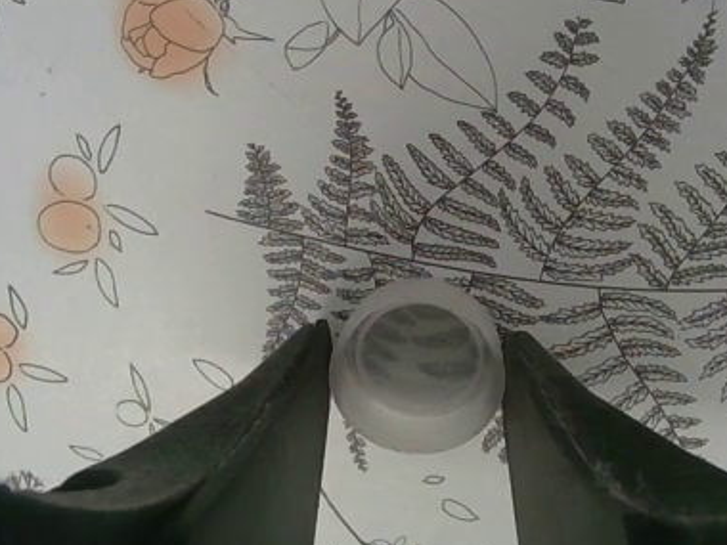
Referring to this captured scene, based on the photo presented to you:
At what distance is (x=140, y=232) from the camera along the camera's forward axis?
0.499ft

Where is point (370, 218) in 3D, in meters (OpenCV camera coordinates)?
(0.001, -0.010, 0.145)

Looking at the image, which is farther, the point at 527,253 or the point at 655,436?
the point at 527,253

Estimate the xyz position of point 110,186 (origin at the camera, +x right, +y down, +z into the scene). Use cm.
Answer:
(-4.9, -1.7, 15.0)

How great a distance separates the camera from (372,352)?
0.149m

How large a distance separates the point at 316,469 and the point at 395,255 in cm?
4.3

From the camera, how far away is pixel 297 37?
0.136 metres

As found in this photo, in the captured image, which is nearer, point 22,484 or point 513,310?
point 513,310

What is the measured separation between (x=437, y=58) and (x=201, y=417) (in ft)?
0.246

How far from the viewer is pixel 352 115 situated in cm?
13.9

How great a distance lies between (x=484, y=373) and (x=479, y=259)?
22 millimetres

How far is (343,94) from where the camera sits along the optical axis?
0.138m

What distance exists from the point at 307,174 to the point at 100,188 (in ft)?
0.135

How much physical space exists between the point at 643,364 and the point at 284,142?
0.083m

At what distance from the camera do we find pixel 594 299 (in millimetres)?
144

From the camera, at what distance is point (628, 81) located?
0.428 feet

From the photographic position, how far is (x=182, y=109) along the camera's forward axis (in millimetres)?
143

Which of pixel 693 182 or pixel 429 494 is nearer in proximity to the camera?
pixel 693 182

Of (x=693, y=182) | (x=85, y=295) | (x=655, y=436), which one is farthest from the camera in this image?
(x=85, y=295)

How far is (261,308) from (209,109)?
0.132 ft

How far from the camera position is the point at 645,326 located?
144 mm

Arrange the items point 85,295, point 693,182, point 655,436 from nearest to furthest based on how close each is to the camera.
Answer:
point 655,436, point 693,182, point 85,295

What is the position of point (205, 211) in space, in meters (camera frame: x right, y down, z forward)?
(-0.030, -0.012, 0.149)
